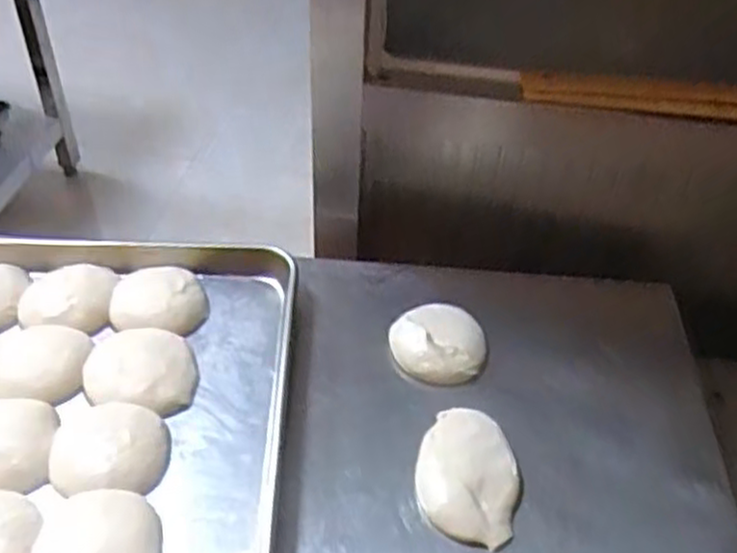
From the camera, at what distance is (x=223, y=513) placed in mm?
541

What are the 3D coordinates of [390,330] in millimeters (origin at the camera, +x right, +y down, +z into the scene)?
(18, 45, 649)

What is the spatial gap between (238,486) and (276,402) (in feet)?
0.254

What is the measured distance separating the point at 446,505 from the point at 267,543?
12.4 cm

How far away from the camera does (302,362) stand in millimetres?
635

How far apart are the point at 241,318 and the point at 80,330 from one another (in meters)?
0.129

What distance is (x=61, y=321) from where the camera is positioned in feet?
2.079

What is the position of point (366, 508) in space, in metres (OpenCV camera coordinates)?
(-0.001, 0.161, 0.542)

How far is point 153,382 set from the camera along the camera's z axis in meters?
0.593

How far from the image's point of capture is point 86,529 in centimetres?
51.8

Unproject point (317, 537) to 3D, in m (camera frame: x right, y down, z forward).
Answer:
(-0.034, 0.174, 0.522)

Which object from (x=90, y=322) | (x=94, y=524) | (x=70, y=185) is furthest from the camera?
(x=70, y=185)

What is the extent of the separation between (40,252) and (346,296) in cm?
26.8

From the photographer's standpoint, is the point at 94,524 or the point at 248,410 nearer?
the point at 94,524

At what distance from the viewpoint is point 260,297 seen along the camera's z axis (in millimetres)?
678

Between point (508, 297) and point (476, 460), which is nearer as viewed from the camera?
point (476, 460)

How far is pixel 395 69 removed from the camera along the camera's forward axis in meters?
0.660

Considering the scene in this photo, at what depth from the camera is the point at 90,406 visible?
58.3 cm

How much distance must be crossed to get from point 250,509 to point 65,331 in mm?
215

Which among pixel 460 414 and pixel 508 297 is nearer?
pixel 460 414

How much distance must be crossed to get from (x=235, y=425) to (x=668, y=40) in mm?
573

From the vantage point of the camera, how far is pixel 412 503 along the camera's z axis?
1.784ft

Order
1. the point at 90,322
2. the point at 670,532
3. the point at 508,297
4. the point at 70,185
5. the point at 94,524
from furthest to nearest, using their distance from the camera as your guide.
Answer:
the point at 70,185 > the point at 508,297 > the point at 90,322 > the point at 670,532 > the point at 94,524
